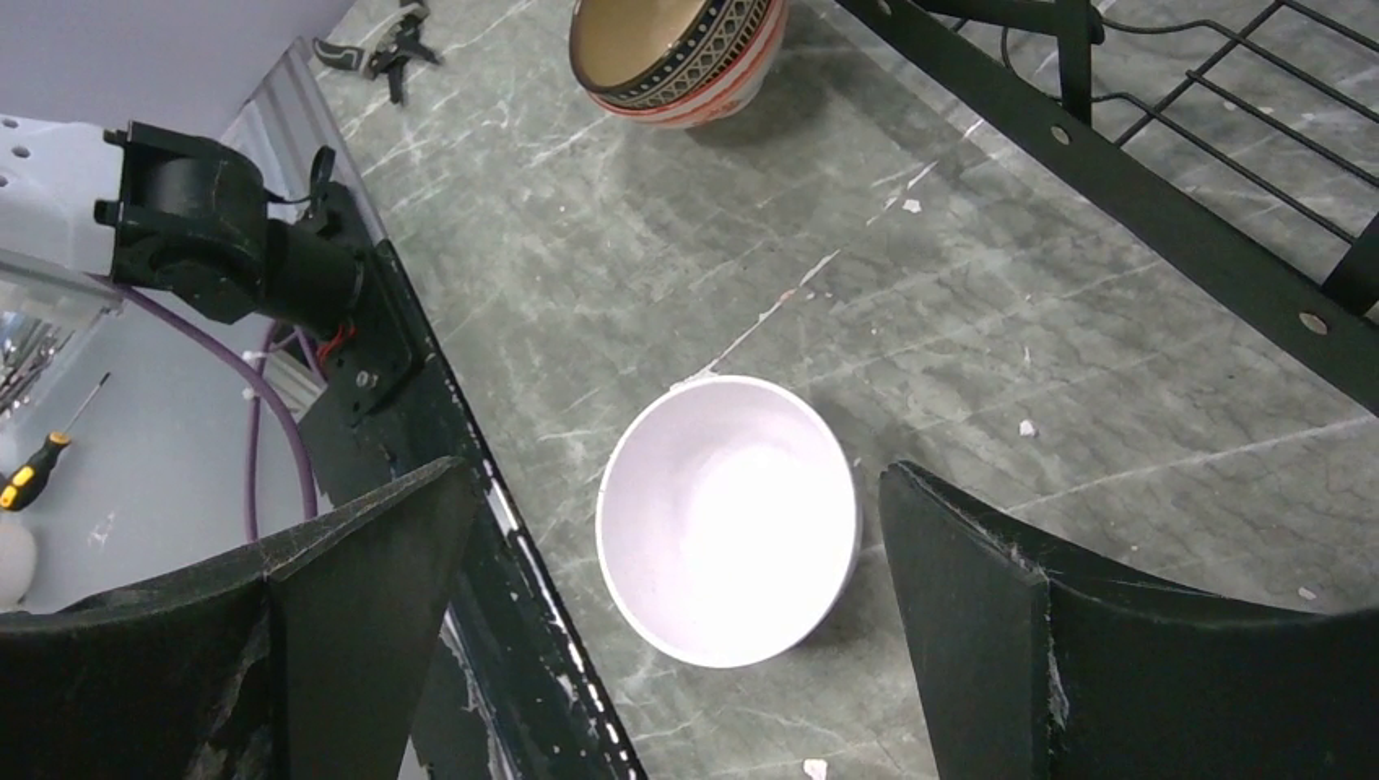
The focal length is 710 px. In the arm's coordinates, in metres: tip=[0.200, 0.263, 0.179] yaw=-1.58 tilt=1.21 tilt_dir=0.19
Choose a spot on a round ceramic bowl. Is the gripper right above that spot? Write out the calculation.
Round ceramic bowl: at (726, 520)
Spot straight below the gripper: (848, 525)
Offset right in the picture ≈ -0.070 m
Offset up in the picture ≈ 0.009 m
Picture right, in the arm's axes = (cos(yaw), sin(yaw)) = (cos(-1.58), sin(-1.58)) = (-0.009, -1.000)
Picture up, in the arm's axes = (-sin(yaw), cos(yaw)) = (1.000, -0.009)
Move = offset right × picture right + offset up × picture up = -0.070 × (-0.009, -1.000) + 0.009 × (1.000, -0.009) = (0.010, 0.070) m
Target = tip + move = (0.200, 0.263) + (0.010, 0.070) = (0.210, 0.333) m
Distance to move = √(0.010² + 0.070²) = 0.071 m
Lined up (within 0.02 m)? 0.071 ≥ 0.02, so no
